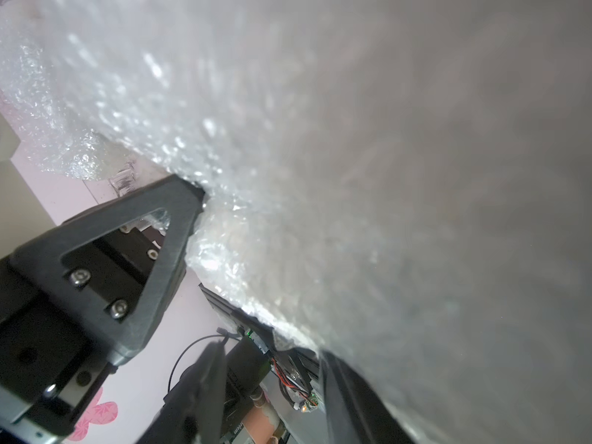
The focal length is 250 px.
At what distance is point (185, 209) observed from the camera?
0.10 m

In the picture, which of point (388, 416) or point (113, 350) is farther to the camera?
point (113, 350)

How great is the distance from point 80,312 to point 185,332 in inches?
25.58

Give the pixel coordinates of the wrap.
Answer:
(273, 115)

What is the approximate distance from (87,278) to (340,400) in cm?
11.0

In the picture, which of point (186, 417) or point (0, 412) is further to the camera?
point (0, 412)

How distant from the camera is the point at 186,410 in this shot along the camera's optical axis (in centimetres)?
6.2

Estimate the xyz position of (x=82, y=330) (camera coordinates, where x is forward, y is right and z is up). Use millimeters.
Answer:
(107, -99, -47)

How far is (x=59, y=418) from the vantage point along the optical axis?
3.70 inches

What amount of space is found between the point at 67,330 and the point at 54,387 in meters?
0.02

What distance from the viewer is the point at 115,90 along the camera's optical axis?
5.3 centimetres

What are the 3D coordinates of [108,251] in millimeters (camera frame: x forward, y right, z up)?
(112, -91, -13)

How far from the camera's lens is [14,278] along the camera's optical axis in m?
0.09

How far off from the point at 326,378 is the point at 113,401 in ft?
2.42

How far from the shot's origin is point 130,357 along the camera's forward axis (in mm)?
114

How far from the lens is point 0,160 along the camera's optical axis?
0.349 feet

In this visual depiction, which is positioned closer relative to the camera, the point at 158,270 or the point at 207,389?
the point at 207,389

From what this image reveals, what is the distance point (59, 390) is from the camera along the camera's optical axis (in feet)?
0.31
